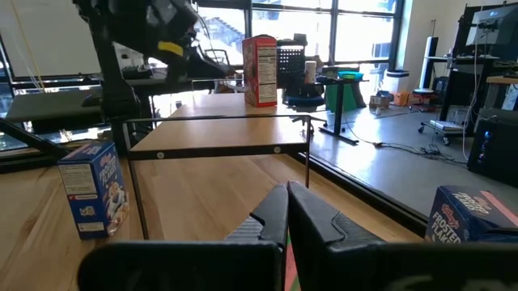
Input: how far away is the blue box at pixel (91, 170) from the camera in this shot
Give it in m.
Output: 0.333 m
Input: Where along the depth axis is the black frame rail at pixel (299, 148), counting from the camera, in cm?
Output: 29.5 cm
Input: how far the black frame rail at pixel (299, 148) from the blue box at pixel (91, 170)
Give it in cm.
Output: 26.5 cm
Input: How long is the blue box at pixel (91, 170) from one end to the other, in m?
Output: 0.130 m
